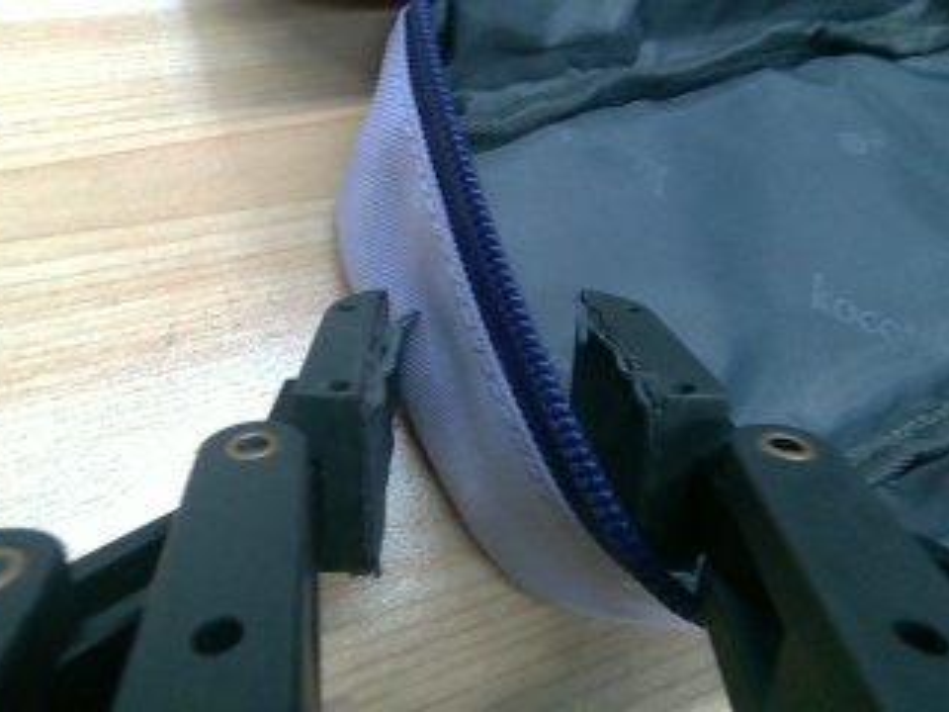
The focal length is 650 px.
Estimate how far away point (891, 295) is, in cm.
13.6
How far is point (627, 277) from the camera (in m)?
0.119
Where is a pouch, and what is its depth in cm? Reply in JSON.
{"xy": [775, 167], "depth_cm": 14.3}
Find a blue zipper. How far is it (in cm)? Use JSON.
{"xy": [541, 393], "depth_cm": 7.1}
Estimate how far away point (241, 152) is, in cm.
12.5
